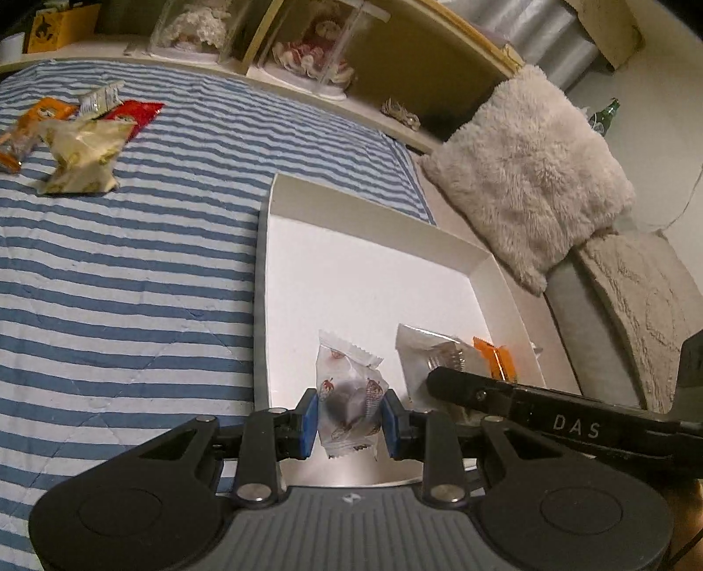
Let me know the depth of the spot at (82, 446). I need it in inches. 5.2 inches or so.
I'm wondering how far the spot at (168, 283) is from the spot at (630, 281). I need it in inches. Straight line: 28.5 inches.
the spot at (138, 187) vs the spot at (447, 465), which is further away The spot at (138, 187) is the more distant one.
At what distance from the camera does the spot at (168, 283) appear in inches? Looks like 8.7 inches.
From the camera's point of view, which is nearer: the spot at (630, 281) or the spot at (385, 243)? That would be the spot at (385, 243).
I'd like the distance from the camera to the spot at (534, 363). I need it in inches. Approximately 13.6 inches.
